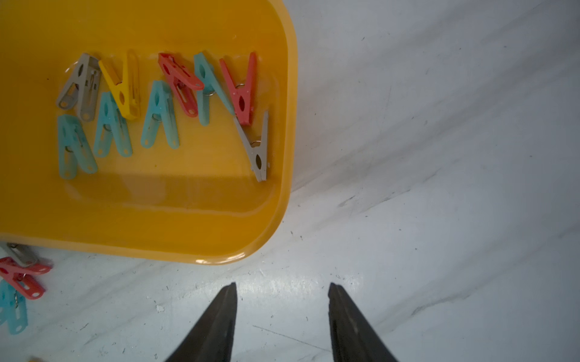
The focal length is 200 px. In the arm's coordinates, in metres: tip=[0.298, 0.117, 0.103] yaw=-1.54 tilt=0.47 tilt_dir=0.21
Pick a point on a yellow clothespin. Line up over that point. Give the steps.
Yellow clothespin: pixel (124, 87)
Where the gripper would land: (294, 241)
Error right in the image ≈ -0.143 m
Error up in the image ≈ 0.124 m
Image right, in the arm's axes = (cos(yaw), sin(yaw)) = (cos(-1.54), sin(-1.54)) = (0.031, -1.000)
Image up, in the arm's axes = (-sin(yaw), cos(yaw)) = (1.000, 0.031)
Move = error right · image right + error up · image up = -0.143 · (0.031, -1.000) + 0.124 · (1.000, 0.031) = (0.120, 0.147) m
Goal = tip + move = (0.298, 0.117) + (0.120, 0.147) = (0.418, 0.264) m
Distance to move = √(0.120² + 0.147²) = 0.190 m
Lined up to begin with (within 0.02 m)? 0.190 ≥ 0.02, so no
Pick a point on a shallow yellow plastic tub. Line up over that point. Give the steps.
Shallow yellow plastic tub: pixel (182, 204)
Where the gripper would land: (294, 241)
Error right in the image ≈ -0.101 m
Error up in the image ≈ 0.030 m
Image right, in the arm's axes = (cos(yaw), sin(yaw)) = (cos(-1.54), sin(-1.54)) = (0.031, -1.000)
Image up, in the arm's axes = (-sin(yaw), cos(yaw)) = (1.000, 0.031)
Move = error right · image right + error up · image up = -0.101 · (0.031, -1.000) + 0.030 · (1.000, 0.031) = (0.027, 0.102) m
Goal = tip + move = (0.298, 0.117) + (0.027, 0.102) = (0.325, 0.219) m
Distance to move = √(0.027² + 0.102²) = 0.106 m
Lined up to begin with (within 0.02 m)? 0.106 ≥ 0.02, so no
